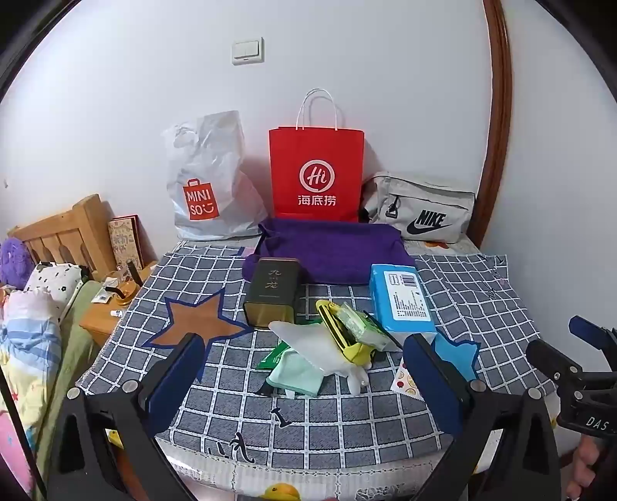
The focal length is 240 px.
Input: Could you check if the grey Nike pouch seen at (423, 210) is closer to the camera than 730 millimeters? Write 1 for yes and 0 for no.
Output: 1
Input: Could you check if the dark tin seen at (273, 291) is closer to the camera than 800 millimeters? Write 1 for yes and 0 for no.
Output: 1
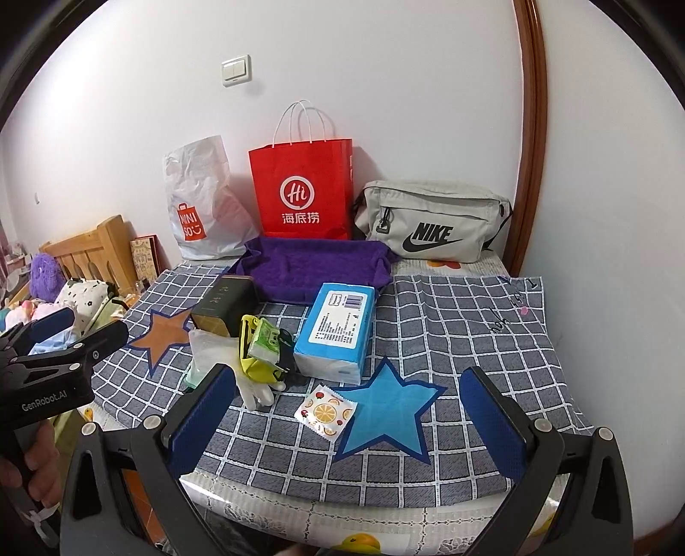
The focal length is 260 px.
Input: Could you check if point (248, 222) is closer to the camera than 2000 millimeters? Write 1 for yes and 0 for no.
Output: 1
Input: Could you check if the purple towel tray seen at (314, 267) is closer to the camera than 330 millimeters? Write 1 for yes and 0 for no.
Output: 0
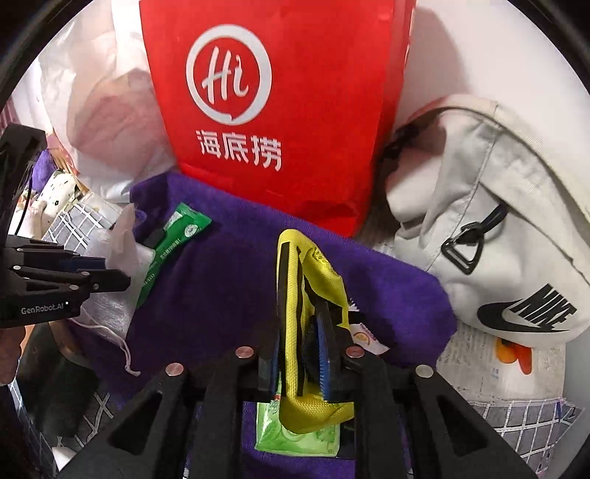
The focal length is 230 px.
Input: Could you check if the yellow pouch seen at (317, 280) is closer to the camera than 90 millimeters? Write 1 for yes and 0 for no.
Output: 0
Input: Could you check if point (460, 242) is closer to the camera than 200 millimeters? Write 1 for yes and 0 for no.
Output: 1
